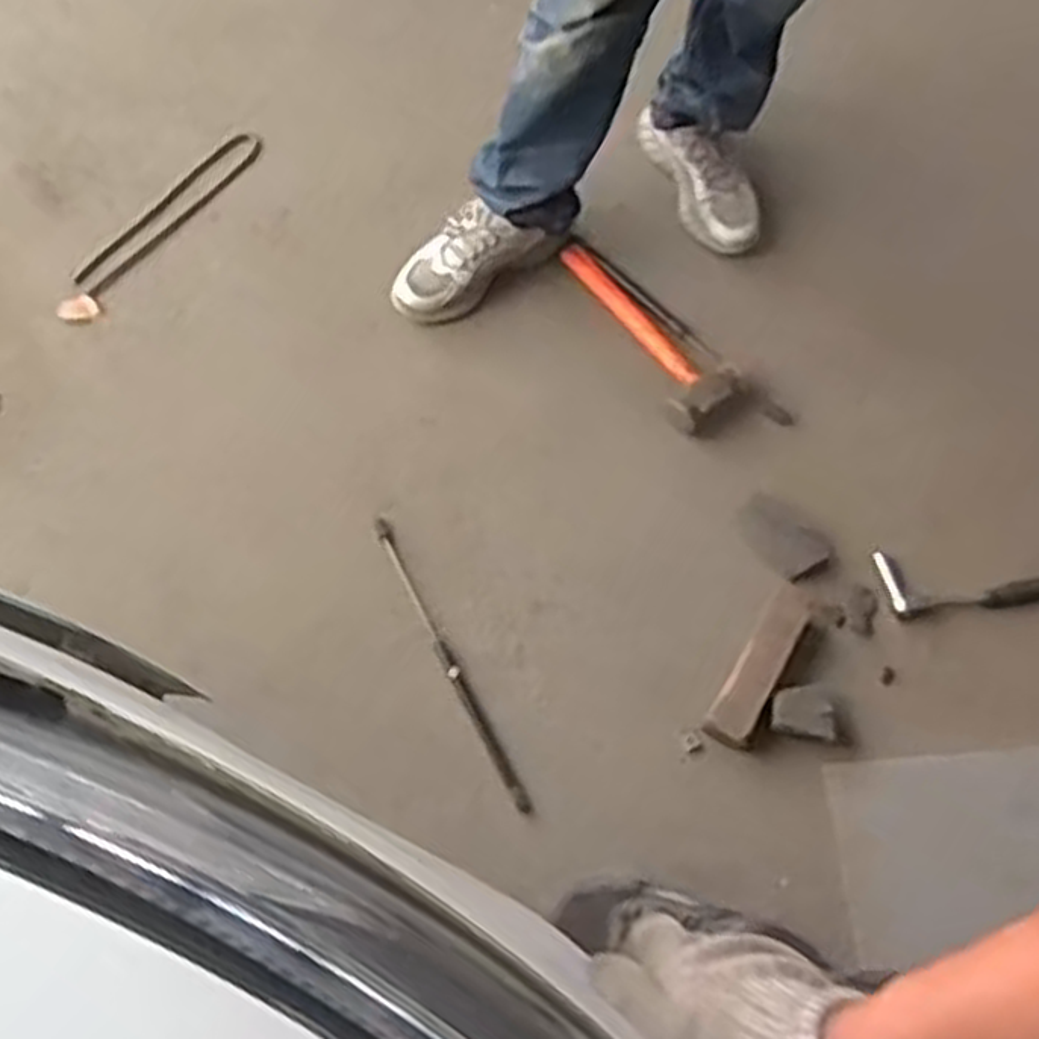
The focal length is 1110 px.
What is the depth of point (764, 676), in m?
1.283
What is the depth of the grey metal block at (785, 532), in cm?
137.5
